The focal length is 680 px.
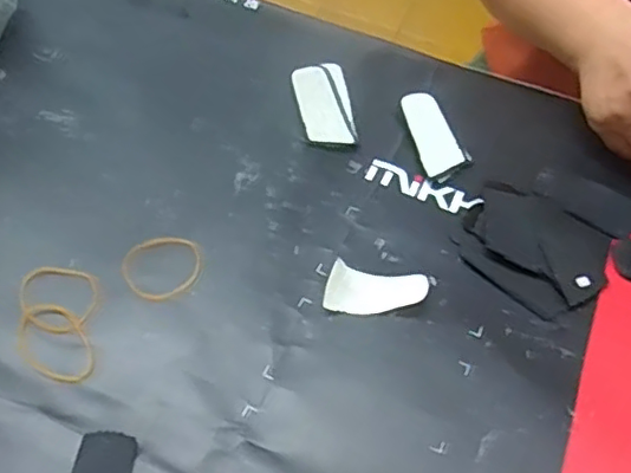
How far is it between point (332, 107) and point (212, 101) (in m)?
0.083

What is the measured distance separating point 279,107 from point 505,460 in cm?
26.1

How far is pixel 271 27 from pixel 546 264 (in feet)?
0.859

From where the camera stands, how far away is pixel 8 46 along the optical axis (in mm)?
475

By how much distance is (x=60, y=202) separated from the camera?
40.9 cm

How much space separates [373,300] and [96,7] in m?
0.309

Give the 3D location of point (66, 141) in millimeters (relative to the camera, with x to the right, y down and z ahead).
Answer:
(-159, -61, 433)

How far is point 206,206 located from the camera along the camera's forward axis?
1.367 feet

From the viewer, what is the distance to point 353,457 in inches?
13.36

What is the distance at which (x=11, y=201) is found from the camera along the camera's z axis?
0.406 metres

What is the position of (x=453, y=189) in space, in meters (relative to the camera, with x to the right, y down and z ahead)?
(0.089, -0.030, 0.438)

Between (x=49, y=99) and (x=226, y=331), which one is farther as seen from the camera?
(x=49, y=99)

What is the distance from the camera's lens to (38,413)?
13.43 inches

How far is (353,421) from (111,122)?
25.0 cm

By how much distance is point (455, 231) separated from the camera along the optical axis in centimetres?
42.0

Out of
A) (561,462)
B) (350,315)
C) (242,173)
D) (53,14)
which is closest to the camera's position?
(561,462)

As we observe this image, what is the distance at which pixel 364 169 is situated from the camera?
1.450ft

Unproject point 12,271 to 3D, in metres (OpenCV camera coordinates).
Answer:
(-0.172, 0.020, 0.384)

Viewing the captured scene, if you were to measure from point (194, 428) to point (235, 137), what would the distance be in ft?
0.633

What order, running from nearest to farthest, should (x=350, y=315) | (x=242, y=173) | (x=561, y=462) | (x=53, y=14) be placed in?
(x=561, y=462) → (x=350, y=315) → (x=242, y=173) → (x=53, y=14)

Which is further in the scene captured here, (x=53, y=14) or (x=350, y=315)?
(x=53, y=14)

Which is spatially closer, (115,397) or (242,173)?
(115,397)

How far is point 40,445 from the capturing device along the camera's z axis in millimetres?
333
